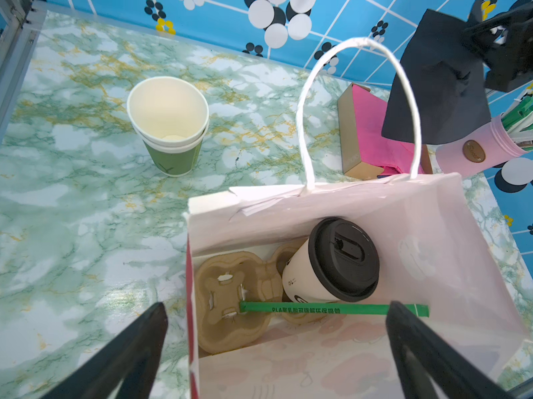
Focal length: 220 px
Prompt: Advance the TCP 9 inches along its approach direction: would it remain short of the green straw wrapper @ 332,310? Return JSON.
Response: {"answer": false}

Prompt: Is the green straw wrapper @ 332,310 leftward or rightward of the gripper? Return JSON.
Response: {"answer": "right"}

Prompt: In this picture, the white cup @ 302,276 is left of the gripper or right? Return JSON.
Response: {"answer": "right"}

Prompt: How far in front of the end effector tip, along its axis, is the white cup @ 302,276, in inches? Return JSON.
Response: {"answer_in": 5.0}

